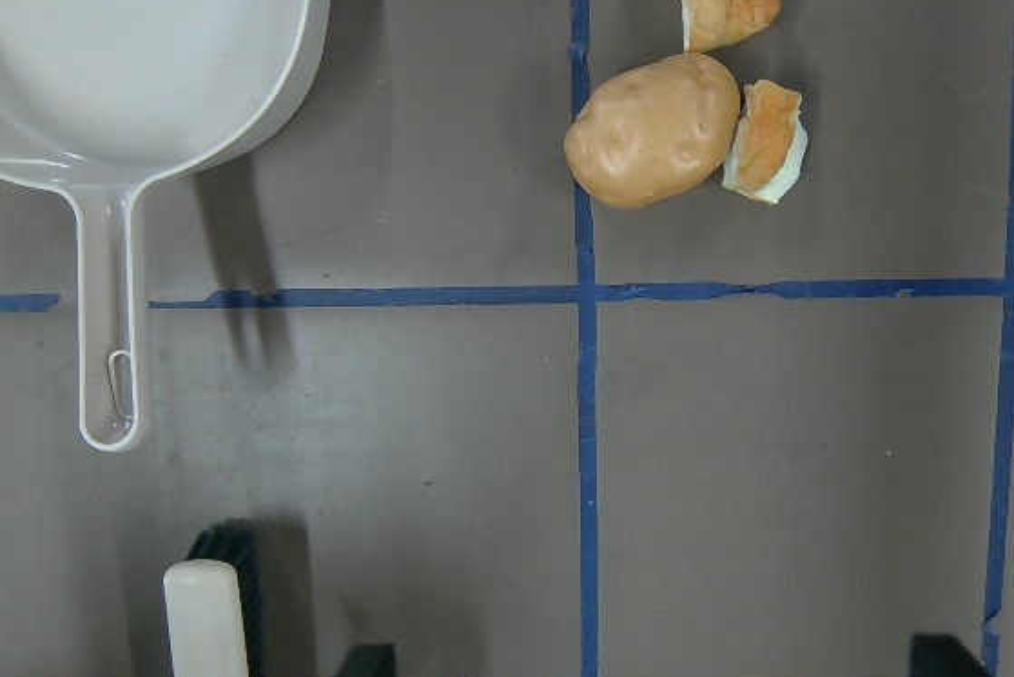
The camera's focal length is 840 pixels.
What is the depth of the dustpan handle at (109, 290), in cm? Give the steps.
True size ≈ 12.8 cm
Edge pixels: (105, 188), (117, 451)
Size in pixels = √((117 − 105)² + (451 − 188)²) = 263 px
Distance from the camera = focal length × true size / size in pixels = 840 × 12.8 / 263 = 40.9 cm
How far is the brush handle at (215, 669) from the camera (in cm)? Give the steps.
True size ≈ 3.7 cm
Edge pixels: (175, 674), (245, 666)
Size in pixels = √((245 − 175)² + (674 − 666)²) = 70 px
Distance from the camera = focal length × true size / size in pixels = 840 × 3.7 / 70 = 44.4 cm
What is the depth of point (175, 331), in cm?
48.4
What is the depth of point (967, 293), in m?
0.471
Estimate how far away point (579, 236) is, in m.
0.471
